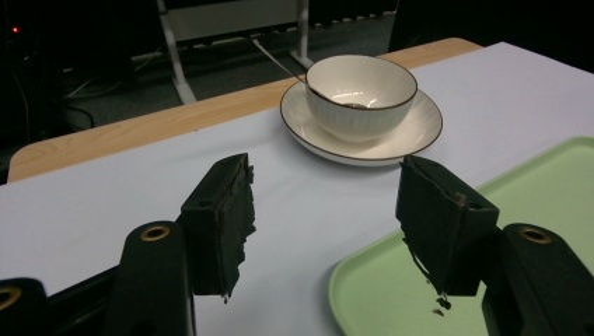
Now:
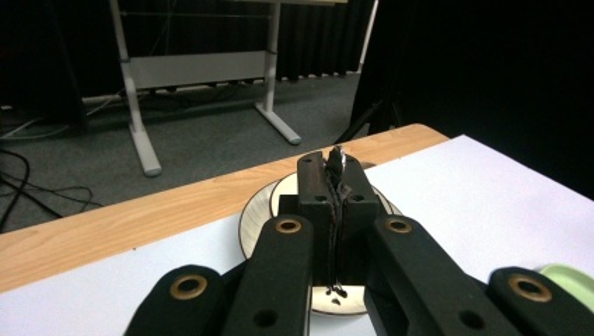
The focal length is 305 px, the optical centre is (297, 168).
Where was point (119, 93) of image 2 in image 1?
[160, 48]
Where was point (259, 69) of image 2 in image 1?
[292, 12]
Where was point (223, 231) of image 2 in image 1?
[267, 119]
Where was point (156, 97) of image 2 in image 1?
[194, 52]
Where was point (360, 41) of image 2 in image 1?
out of view
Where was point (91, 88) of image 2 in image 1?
[135, 47]
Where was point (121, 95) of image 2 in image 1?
[162, 52]
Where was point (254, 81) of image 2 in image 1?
[287, 30]
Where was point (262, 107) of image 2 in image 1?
[297, 53]
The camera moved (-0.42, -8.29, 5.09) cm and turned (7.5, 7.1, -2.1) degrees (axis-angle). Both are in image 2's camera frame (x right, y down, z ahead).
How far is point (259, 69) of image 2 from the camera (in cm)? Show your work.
In image 1: (292, 12)
Lens distortion: small
With the camera's turn undone = (292, 12) rotated by (-7.5, -7.1, 2.1) degrees = (260, 58)
Disparity in y = 58 - 69 = -11 px
Pixels from centre = 58 - 168 = -110 px
Depth = (focal length · move down - pixels from centre · move ahead) / disparity = (305 · (-8.29) - (-110) · 5.09) / (-11) = (-2528.45 - (-559.9)) / (-11) = -1968.55 / (-11) = 179.0 cm
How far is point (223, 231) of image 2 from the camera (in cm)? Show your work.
In image 1: (267, 119)
Lens distortion: small
With the camera's turn undone = (267, 119) rotated by (-7.5, -7.1, 2.1) degrees = (230, 157)
Disparity in y = 157 - 231 = -74 px
Pixels from centre = 157 - 168 = -11 px
Depth = (focal length · move down - pixels from centre · move ahead) / disparity = (305 · (-8.29) - (-11) · 5.09) / (-74) = (-2528.45 - (-55.99)) / (-74) = -2472.46 / (-74) = 33.4 cm
